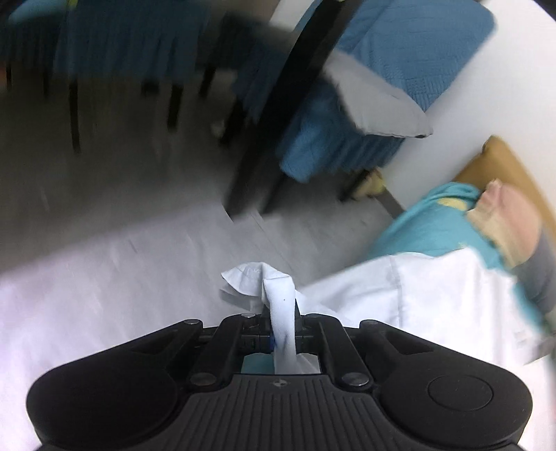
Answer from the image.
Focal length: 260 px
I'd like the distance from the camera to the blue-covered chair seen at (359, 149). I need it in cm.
About 60.1 cm.
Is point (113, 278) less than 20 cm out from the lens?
No.
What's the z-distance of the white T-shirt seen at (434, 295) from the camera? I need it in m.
About 0.198 m.
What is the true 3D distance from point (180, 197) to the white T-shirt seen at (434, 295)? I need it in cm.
About 61.9 cm.
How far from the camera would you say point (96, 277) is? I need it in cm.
About 43.5 cm.
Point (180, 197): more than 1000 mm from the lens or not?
No.
